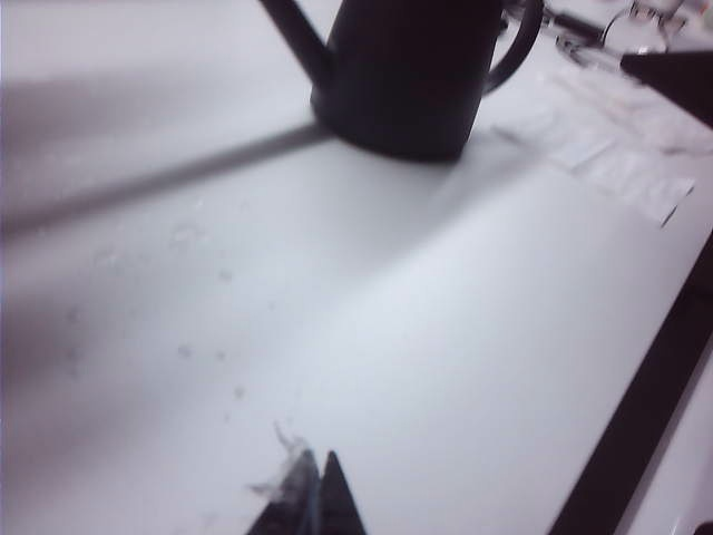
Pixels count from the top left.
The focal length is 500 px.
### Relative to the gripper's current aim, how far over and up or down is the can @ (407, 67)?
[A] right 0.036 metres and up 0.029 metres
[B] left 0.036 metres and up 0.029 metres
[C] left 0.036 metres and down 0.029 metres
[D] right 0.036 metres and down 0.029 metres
A

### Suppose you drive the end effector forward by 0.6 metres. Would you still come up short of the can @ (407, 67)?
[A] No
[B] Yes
A

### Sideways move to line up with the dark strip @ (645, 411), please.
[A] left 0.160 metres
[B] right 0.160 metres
B

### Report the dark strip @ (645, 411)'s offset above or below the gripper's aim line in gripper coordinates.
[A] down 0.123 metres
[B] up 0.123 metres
A

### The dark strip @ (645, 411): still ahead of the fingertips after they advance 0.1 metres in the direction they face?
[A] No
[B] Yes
B

